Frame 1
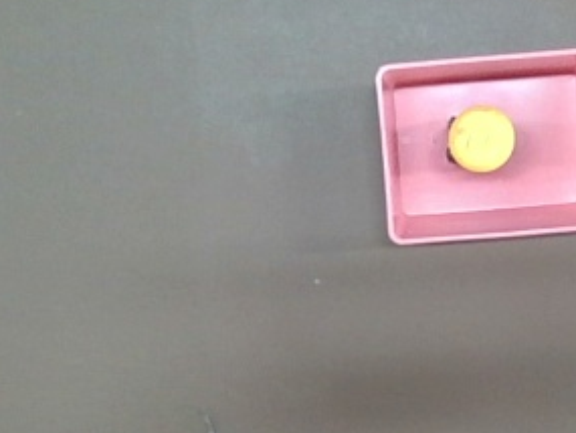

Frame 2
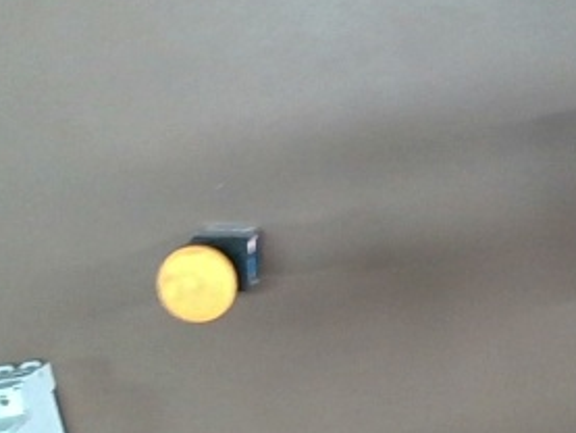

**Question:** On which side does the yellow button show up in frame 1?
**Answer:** Right.

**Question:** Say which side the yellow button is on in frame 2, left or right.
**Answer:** Left.

